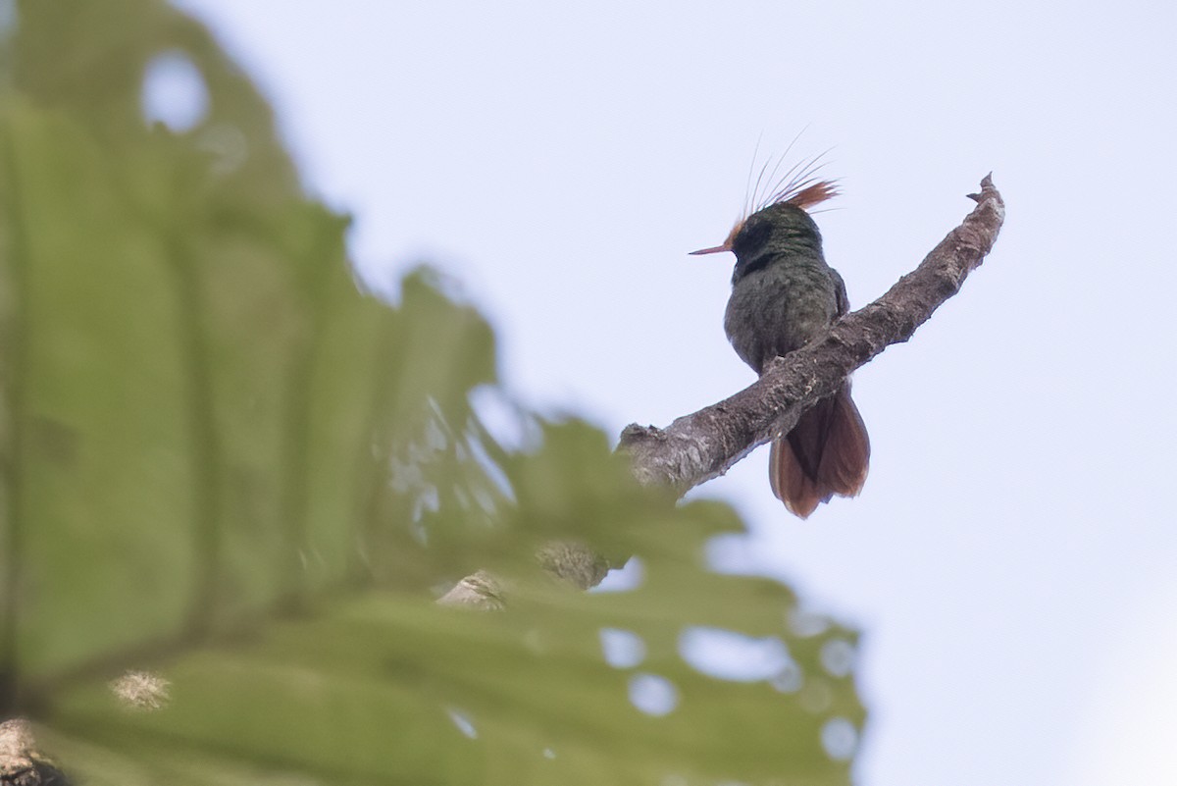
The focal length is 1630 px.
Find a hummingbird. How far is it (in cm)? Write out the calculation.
Pixel: (787, 325)
Edges: (761, 170), (822, 501)
Apparent size = √((822 − 761)² + (501 − 170)²) = 337 px
True size ≈ 6.9 cm
Depth = focal length × true size ÷ apparent size = 1630 × 6.9 ÷ 337 = 33.4 cm
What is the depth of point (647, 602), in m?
0.147
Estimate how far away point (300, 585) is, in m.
0.144
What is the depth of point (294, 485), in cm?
14.5
